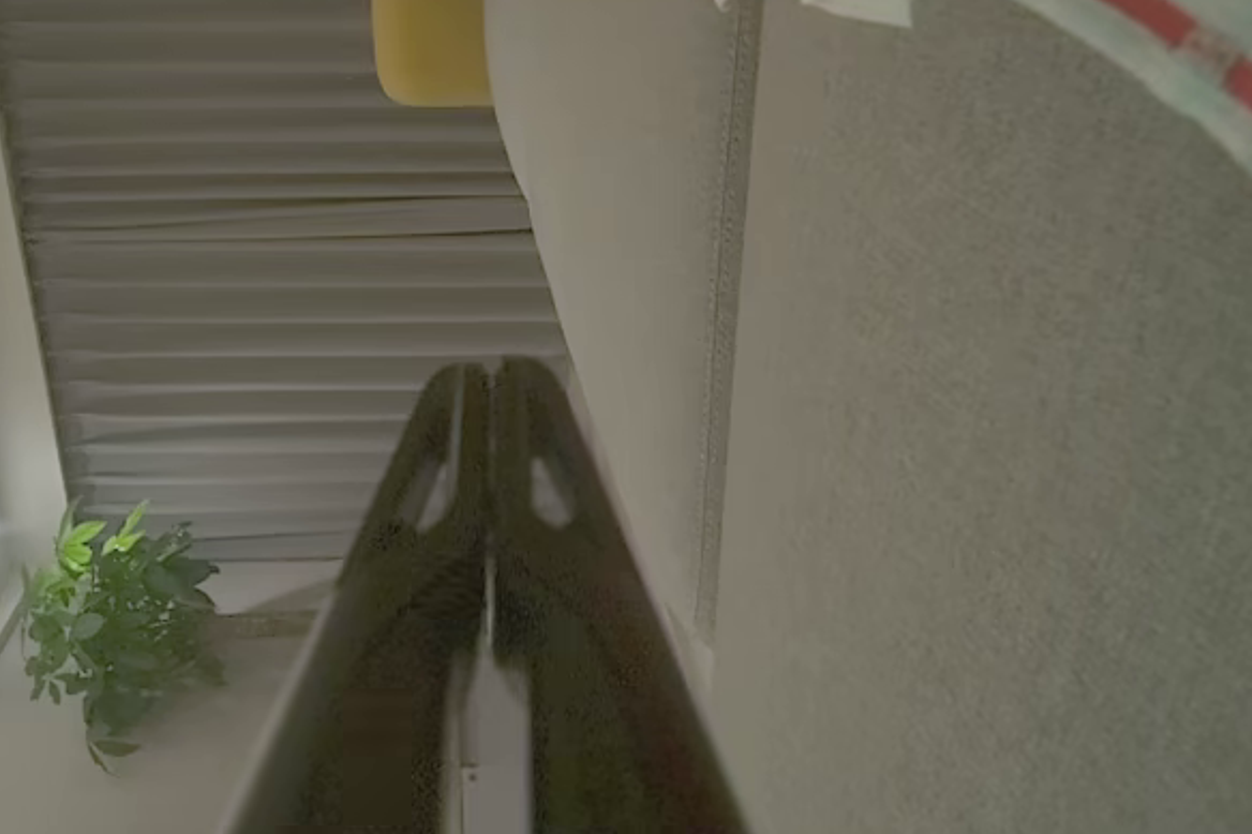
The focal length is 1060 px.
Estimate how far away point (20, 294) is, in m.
3.94
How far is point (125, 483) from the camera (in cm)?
429.7
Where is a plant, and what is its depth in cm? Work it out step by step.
Location: (123, 607)
Edges: (29, 642), (206, 631)
Span in the image = √((206 - 29)² + (642 - 631)²) = 177 px
Actual span ≈ 57.6 cm
Distance = focal length · actual span / span in the image = 1060 · 57.6 / 177 = 344.9 cm
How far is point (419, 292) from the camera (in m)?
4.02
